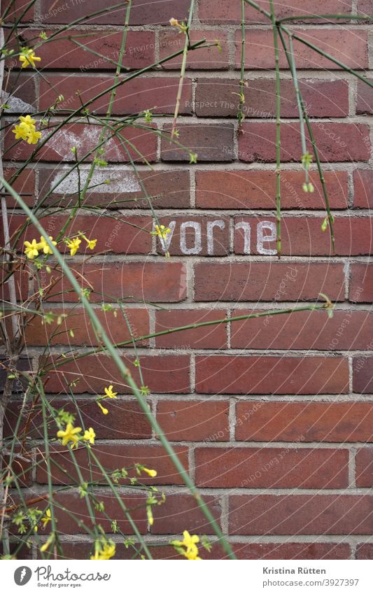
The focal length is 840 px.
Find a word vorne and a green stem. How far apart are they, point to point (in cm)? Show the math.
Word vorne: at (210, 236), depth: about 138.8 cm
Green stem: at (196, 326), depth: about 119.5 cm
Difference in the image plane: about 14.4 cm
Depth difference = 138.8 - 119.5 = 19.3 cm
Distance = sqrt(difference in the image plane^2 + depth difference^2) = sqrt(14.4^2 + 19.3^2) = 24.1 cm
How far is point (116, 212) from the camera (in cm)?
139.1
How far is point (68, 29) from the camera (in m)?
1.380
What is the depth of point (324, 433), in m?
1.381
